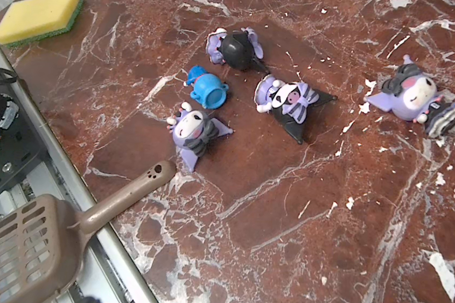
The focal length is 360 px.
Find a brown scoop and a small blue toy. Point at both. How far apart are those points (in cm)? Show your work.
Brown scoop: pixel (26, 259), depth ≈ 29.8 cm
Small blue toy: pixel (209, 89), depth ≈ 34.5 cm
Gap across the image ≈ 19.4 cm
Depth gap = 34.5 - 29.8 = 4.7 cm
Straight-line distance = √(gap across the image² + depth gap²) = √(19.4² + 4.7²) = 20.0 cm
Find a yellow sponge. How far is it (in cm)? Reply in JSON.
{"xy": [40, 17], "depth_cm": 51.0}
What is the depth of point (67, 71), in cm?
46.4
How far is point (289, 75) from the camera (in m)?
0.36
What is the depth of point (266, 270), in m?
0.27
